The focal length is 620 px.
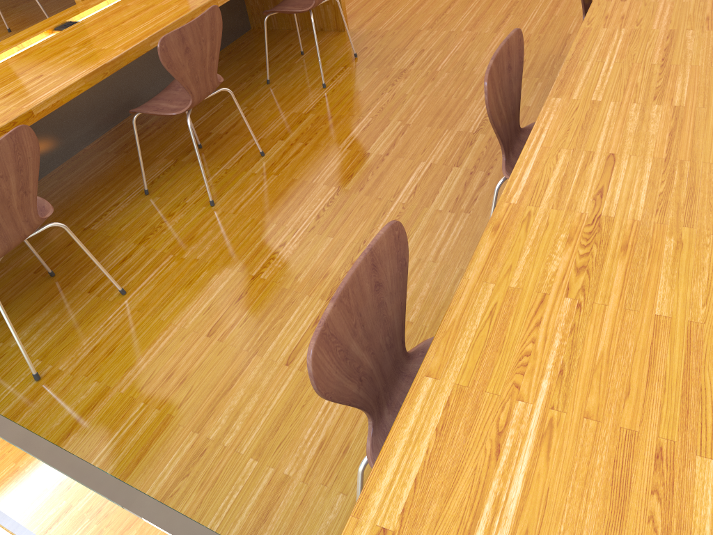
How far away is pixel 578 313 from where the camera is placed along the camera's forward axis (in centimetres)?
104

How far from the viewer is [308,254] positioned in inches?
88.5

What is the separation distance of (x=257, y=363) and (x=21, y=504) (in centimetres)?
84

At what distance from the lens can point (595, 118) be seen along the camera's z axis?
152 cm

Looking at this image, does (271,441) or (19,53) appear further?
(19,53)

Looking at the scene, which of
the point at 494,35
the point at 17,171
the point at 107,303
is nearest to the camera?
the point at 17,171

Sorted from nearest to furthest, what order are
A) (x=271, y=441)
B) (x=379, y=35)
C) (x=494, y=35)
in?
1. (x=271, y=441)
2. (x=494, y=35)
3. (x=379, y=35)

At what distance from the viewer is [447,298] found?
1.98 meters

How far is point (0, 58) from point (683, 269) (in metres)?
2.69

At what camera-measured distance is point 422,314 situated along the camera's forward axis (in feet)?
6.36

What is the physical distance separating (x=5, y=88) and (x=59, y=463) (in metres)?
1.97

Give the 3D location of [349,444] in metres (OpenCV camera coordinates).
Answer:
(-0.02, 0.46, 1.61)

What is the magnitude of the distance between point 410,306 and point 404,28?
2478 mm

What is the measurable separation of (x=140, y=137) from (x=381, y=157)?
1323mm

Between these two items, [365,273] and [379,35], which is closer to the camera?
[365,273]

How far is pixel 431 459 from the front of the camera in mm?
871

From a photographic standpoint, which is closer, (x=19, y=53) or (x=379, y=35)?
(x=19, y=53)

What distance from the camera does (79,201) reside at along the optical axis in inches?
109

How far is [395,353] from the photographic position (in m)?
1.22

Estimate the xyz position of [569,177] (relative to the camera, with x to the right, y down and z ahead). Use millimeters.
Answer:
(465, -195, 1346)

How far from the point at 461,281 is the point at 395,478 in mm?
417

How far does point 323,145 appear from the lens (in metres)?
2.85

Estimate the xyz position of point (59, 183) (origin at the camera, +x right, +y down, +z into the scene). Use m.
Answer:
(-1.40, -0.40, 2.92)
